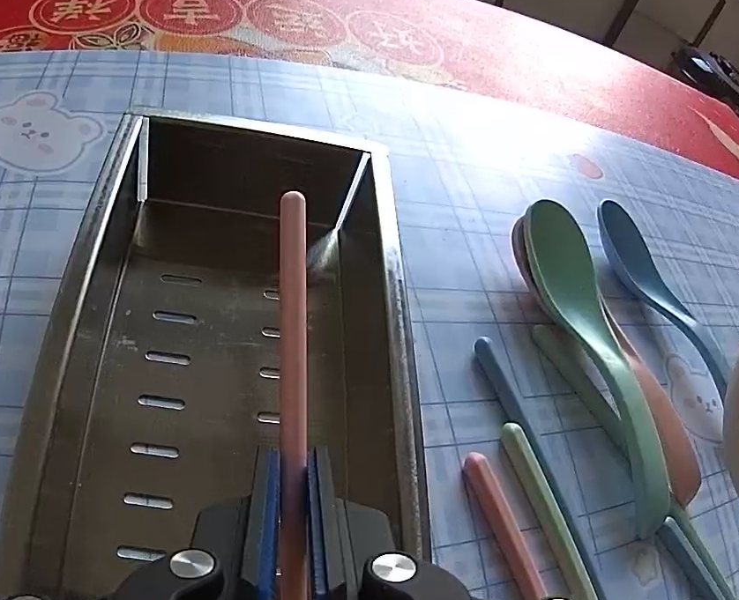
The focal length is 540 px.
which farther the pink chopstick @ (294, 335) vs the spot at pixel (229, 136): spot at pixel (229, 136)
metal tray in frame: Yes
